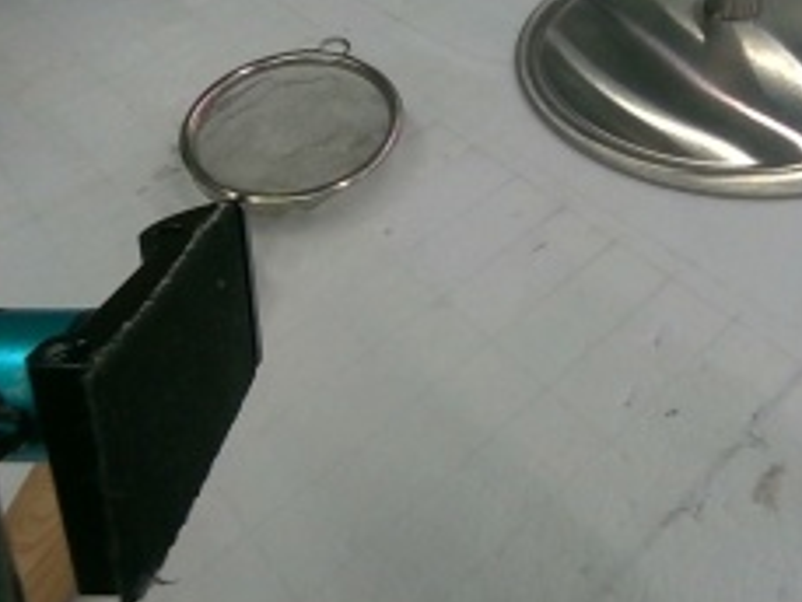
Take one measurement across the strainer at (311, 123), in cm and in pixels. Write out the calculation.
Real size ≈ 7.5 cm
Edge pixels: (182, 157), (399, 100)
Size in pixels = √((399 - 182)² + (157 - 100)²) = 224 px
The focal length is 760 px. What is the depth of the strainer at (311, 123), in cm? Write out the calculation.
Depth = focal length × real size / size in pixels = 760 × 7.5 / 224 = 25.4 cm
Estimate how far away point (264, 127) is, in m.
0.265
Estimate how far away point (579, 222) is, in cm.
22.0
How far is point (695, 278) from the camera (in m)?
0.202
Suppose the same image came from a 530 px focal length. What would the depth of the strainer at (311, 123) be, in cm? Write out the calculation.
Depth = focal length × real size / size in pixels = 530 × 7.5 / 224 = 17.7 cm
